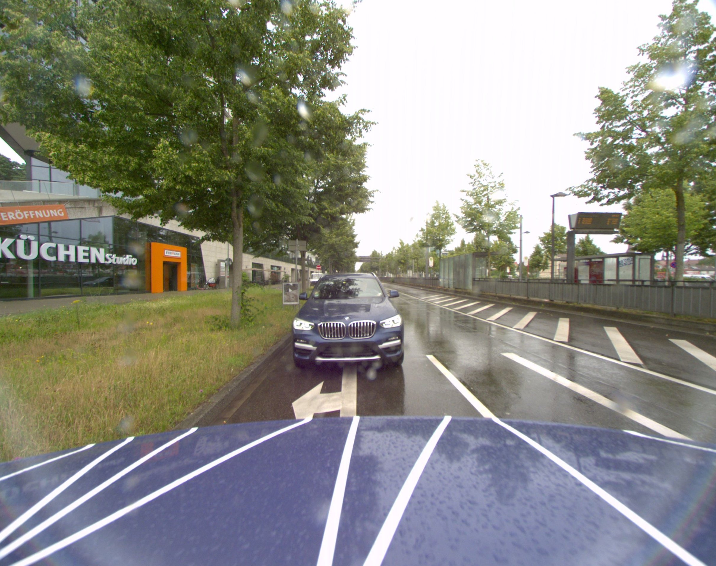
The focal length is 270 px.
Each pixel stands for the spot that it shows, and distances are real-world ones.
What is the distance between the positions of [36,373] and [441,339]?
7649 mm

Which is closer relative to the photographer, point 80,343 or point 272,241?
point 80,343

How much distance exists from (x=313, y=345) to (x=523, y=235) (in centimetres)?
3537

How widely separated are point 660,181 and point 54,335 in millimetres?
14626

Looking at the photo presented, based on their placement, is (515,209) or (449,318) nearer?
(449,318)

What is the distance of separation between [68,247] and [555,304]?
25.0 meters

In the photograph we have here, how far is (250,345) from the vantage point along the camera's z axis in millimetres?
5892

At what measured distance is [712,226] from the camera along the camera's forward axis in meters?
23.4

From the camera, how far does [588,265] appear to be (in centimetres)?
2353

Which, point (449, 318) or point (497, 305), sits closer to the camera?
point (449, 318)

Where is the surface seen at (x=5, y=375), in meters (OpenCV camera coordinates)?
(-5.15, 1.35, 3.95)

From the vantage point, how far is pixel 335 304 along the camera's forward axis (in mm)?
6573

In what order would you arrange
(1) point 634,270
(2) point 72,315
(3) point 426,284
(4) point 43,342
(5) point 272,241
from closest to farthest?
1. (4) point 43,342
2. (2) point 72,315
3. (5) point 272,241
4. (1) point 634,270
5. (3) point 426,284

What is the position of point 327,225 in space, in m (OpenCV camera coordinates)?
(-1.86, -3.43, 16.28)

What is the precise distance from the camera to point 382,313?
4.61m

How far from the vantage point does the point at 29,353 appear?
4.85m

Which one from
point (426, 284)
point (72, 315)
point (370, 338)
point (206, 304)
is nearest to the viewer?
point (370, 338)

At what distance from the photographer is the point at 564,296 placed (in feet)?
34.4

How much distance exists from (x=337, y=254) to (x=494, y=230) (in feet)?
68.4

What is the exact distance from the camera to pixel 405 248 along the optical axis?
45.9m

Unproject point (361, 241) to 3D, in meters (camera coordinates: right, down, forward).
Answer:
(0.53, -5.45, 36.00)

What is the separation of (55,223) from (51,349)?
14.9 meters

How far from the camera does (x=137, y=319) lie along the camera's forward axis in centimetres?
826
